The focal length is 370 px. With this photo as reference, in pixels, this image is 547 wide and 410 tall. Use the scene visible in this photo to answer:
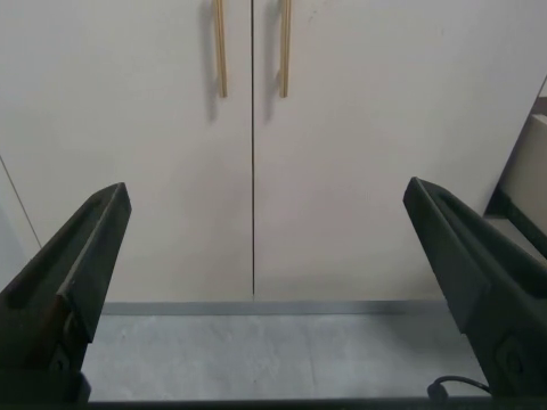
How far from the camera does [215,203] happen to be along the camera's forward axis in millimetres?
626

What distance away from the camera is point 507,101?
0.56 meters

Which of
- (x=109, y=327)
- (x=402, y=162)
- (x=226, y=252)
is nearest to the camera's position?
(x=402, y=162)

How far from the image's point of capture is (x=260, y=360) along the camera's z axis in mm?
791

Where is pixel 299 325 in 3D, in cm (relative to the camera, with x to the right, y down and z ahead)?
(5.7, 27.5, 85.8)

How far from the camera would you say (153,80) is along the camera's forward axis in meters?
0.50

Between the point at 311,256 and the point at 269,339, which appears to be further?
the point at 269,339

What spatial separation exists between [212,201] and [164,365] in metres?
0.40

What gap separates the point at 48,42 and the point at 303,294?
2.033 feet

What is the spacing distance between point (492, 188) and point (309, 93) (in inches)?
14.11

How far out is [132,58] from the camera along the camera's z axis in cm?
48.0

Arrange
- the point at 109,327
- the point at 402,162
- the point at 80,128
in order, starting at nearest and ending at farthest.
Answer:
1. the point at 80,128
2. the point at 402,162
3. the point at 109,327

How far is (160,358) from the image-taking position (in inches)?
30.70

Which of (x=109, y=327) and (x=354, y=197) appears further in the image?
(x=109, y=327)

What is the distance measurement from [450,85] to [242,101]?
0.947ft

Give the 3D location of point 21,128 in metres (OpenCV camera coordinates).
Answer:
(-0.375, -0.115, 0.522)

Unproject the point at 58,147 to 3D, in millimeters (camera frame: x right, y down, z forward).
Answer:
(-329, -88, 544)

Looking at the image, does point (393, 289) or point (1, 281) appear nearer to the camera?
point (1, 281)

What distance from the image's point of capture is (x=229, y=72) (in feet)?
1.64

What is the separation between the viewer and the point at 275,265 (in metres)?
0.72

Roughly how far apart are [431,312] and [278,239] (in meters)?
0.45

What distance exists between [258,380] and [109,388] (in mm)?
302

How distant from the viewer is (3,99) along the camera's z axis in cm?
49.6
